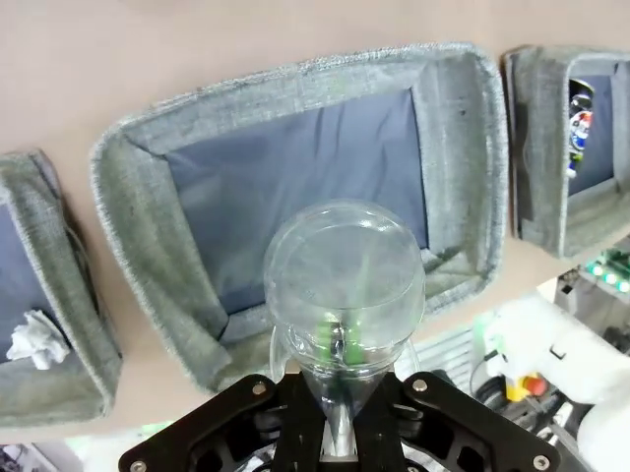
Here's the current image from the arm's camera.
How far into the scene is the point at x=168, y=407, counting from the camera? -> Approximately 13.7in.
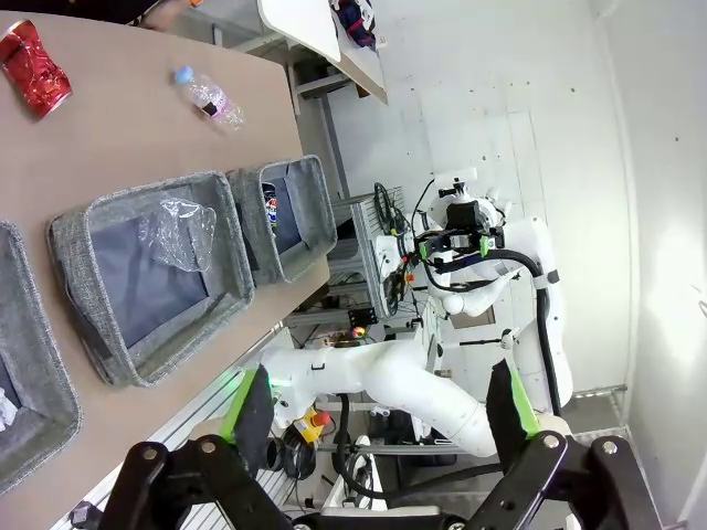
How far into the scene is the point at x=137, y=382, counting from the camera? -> Approximately 15.1in.
